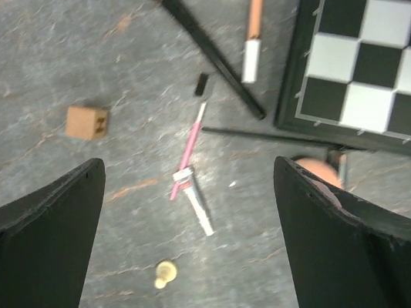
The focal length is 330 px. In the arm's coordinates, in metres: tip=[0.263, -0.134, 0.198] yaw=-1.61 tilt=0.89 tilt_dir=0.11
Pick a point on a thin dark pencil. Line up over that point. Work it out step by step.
Thin dark pencil: pixel (268, 137)
Going straight down, the gripper lands at: (223, 142)
Offset right in the image ~ 0.045 m
Offset up in the image ~ 0.005 m
Image right, in the arm's axes = (cos(yaw), sin(yaw)) = (cos(-1.61), sin(-1.61)) = (-0.039, -0.999)
Image up, in the arm's axes = (-sin(yaw), cos(yaw)) = (0.999, -0.039)
Move = offset right * image right + offset up * image up = 0.045 * (-0.039, -0.999) + 0.005 * (0.999, -0.039) = (0.003, -0.045) m
Target = tip + move = (0.263, -0.134) + (0.003, -0.045) = (0.266, -0.179) m
Length of the move = sqrt(0.003**2 + (-0.045)**2) = 0.045 m
Lined up before moving (within 0.02 m)? 0.045 >= 0.02, so no
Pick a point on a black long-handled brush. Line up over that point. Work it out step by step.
Black long-handled brush: pixel (199, 30)
Going straight down, the gripper lands at: (223, 142)
Offset right in the image ~ -0.021 m
Offset up in the image ~ 0.108 m
Image right, in the arm's axes = (cos(yaw), sin(yaw)) = (cos(-1.61), sin(-1.61)) = (-0.039, -0.999)
Image up, in the arm's axes = (-sin(yaw), cos(yaw)) = (0.999, -0.039)
Move = offset right * image right + offset up * image up = -0.021 * (-0.039, -0.999) + 0.108 * (0.999, -0.039) = (0.109, 0.017) m
Target = tip + move = (0.263, -0.134) + (0.109, 0.017) = (0.372, -0.117) m
Length of the move = sqrt(0.109**2 + 0.017**2) = 0.110 m
Lined up before moving (within 0.02 m)? 0.110 >= 0.02, so no
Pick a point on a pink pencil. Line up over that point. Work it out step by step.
Pink pencil: pixel (190, 150)
Going straight down, the gripper lands at: (223, 142)
Offset right in the image ~ -0.033 m
Offset up in the image ~ -0.008 m
Image right, in the arm's axes = (cos(yaw), sin(yaw)) = (cos(-1.61), sin(-1.61)) = (-0.039, -0.999)
Image up, in the arm's axes = (-sin(yaw), cos(yaw)) = (0.999, -0.039)
Move = offset right * image right + offset up * image up = -0.033 * (-0.039, -0.999) + (-0.008) * (0.999, -0.039) = (-0.007, 0.033) m
Target = tip + move = (0.263, -0.134) + (-0.007, 0.033) = (0.256, -0.101) m
Length of the move = sqrt((-0.007)**2 + 0.033**2) = 0.034 m
Lined up before moving (within 0.02 m)? 0.034 >= 0.02, so no
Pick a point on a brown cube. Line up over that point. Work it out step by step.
Brown cube: pixel (86, 123)
Going straight down, the gripper lands at: (223, 142)
Offset right in the image ~ -0.132 m
Offset up in the image ~ 0.018 m
Image right, in the arm's axes = (cos(yaw), sin(yaw)) = (cos(-1.61), sin(-1.61)) = (-0.039, -0.999)
Image up, in the arm's axes = (-sin(yaw), cos(yaw)) = (0.999, -0.039)
Move = offset right * image right + offset up * image up = -0.132 * (-0.039, -0.999) + 0.018 * (0.999, -0.039) = (0.023, 0.131) m
Target = tip + move = (0.263, -0.134) + (0.023, 0.131) = (0.286, -0.003) m
Length of the move = sqrt(0.023**2 + 0.131**2) = 0.133 m
Lined up before moving (within 0.02 m)? 0.133 >= 0.02, so no
